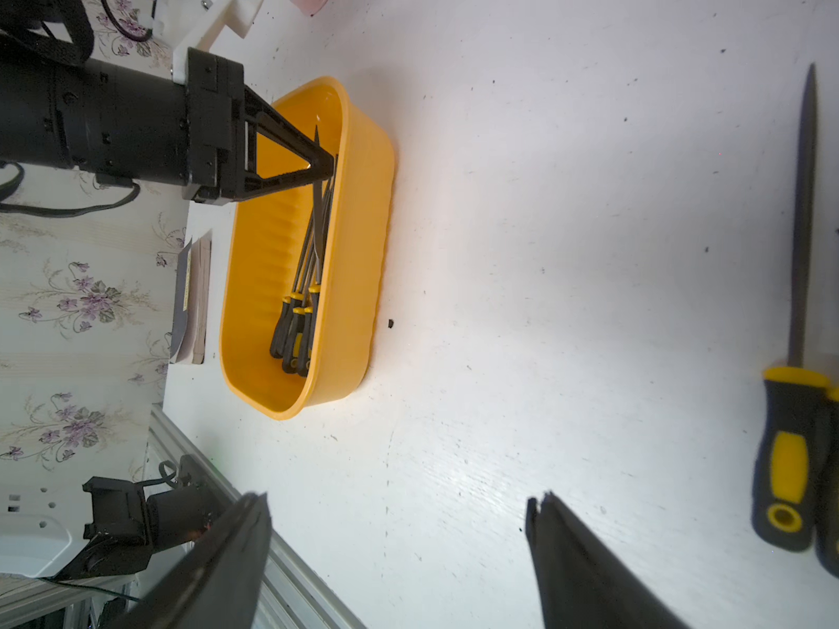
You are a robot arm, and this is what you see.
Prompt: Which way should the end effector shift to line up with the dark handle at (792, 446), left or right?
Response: right

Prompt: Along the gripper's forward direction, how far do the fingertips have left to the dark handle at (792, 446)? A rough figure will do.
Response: about 3cm

